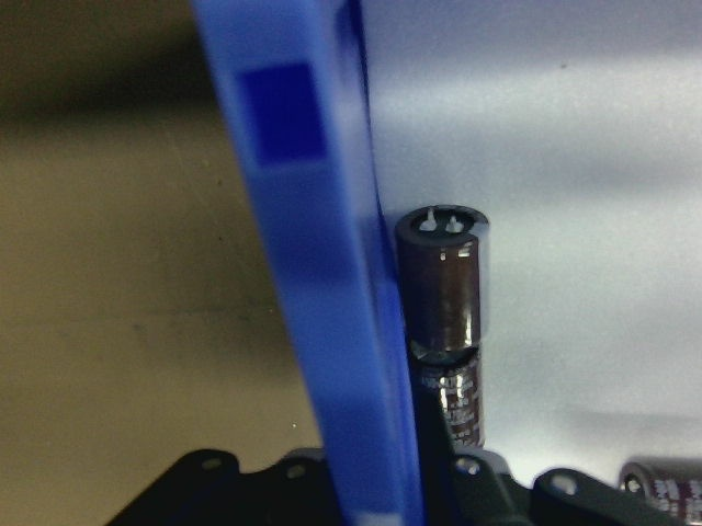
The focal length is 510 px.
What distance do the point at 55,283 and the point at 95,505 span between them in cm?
18.0

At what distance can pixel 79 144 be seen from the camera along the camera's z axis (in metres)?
0.238

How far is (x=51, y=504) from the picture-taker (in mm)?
346

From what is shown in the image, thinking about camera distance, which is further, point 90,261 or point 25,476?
point 25,476

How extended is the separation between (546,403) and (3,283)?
1.047 ft

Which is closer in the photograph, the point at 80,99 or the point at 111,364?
the point at 80,99

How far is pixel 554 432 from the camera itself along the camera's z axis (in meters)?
0.333

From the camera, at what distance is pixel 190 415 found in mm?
324

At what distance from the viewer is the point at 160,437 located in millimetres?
329

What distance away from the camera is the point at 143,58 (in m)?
0.224

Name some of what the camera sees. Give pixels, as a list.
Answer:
- blue wall [330, 318]

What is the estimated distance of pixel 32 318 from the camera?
277 millimetres

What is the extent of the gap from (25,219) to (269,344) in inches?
5.63

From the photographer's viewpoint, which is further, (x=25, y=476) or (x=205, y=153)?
(x=25, y=476)

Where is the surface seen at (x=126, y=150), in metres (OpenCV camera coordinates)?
(-0.109, -0.054, 0.242)

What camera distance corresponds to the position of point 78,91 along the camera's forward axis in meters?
0.227

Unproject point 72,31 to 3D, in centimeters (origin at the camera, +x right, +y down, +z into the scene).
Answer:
(-12.1, -9.9, 21.6)

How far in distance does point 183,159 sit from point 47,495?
26.0 cm
